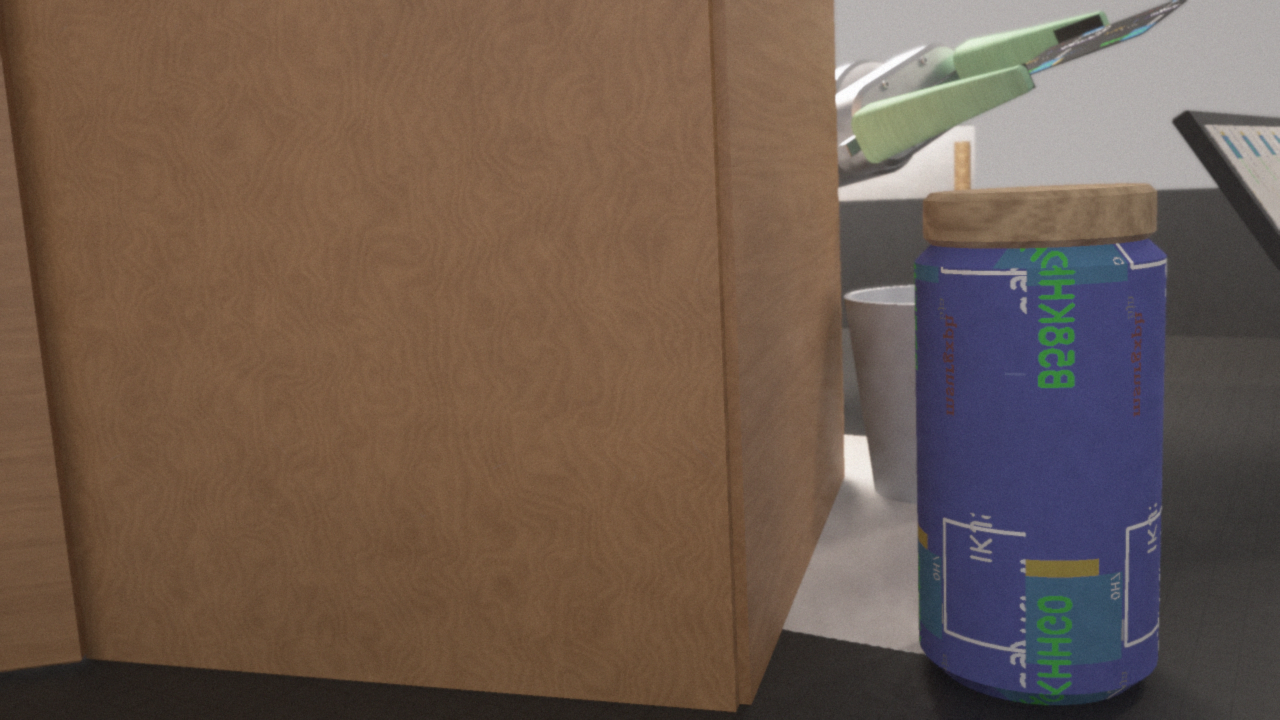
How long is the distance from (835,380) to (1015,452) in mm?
231

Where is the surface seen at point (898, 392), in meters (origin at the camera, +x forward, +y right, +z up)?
(0.515, 0.116, -0.015)

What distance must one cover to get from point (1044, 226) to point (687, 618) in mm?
147

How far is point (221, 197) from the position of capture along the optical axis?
352 millimetres

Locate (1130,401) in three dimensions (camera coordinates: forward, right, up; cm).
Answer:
(31.1, 13.2, -1.1)

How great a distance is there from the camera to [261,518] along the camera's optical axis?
0.367 m

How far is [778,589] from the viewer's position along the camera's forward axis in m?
0.384

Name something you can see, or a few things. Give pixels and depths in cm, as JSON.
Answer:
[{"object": "card", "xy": [1102, 37], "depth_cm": 56.1}]

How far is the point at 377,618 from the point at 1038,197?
0.761ft

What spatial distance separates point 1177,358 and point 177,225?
0.743 m

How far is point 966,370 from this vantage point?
0.319 m

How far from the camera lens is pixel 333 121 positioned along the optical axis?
0.338 meters

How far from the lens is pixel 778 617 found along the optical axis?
384mm

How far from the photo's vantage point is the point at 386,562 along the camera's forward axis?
1.172 ft

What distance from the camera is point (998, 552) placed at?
1.051 feet

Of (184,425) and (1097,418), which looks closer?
(1097,418)

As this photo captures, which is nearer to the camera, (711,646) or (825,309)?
(711,646)

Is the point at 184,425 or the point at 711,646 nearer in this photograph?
the point at 711,646
